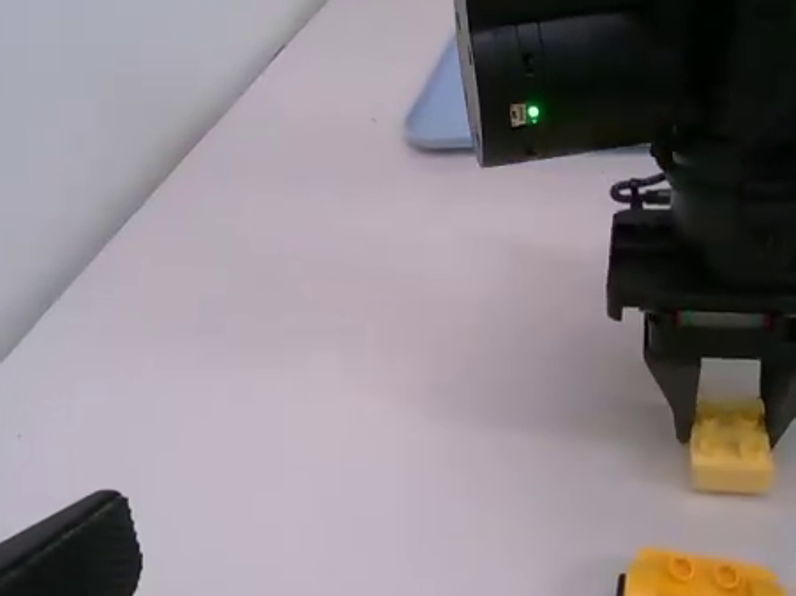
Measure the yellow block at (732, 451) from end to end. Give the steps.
True size ≈ 3.9 cm
Edges: (732, 402), (732, 492)
Size in pixels = 492 - 402 = 90 px
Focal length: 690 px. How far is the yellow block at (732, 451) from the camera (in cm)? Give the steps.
Distance from the camera = focal length · true size / size in pixels = 690 · 3.9 / 90 = 29.9 cm
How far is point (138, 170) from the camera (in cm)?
58.4
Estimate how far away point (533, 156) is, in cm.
20.9
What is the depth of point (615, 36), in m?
0.19
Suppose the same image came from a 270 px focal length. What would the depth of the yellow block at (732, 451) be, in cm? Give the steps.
Distance from the camera = focal length · true size / size in pixels = 270 · 3.9 / 90 = 11.7 cm
